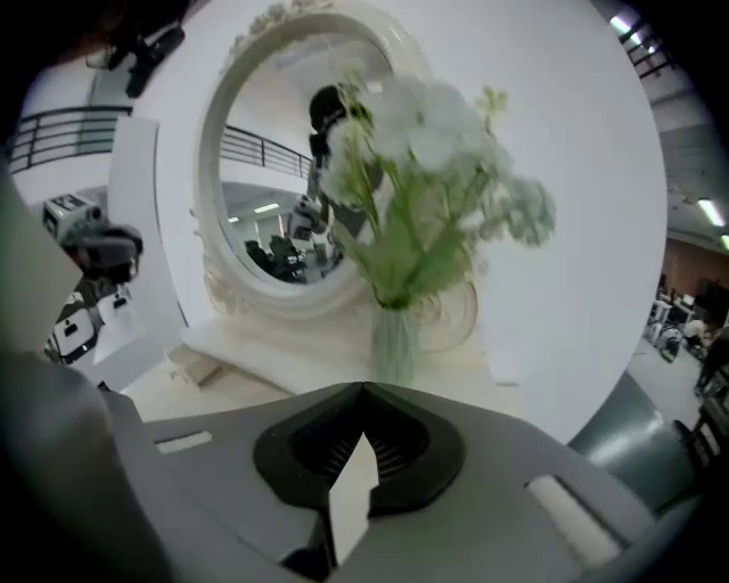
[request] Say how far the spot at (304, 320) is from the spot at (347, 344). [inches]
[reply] 4.0 in
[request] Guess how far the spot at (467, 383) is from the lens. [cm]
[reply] 22.9 cm
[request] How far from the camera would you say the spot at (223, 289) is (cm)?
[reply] 39.8 cm
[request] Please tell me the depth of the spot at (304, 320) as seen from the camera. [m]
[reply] 0.328 m
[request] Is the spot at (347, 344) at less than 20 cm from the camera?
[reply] Nope
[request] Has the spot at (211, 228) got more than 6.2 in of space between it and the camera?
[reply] Yep
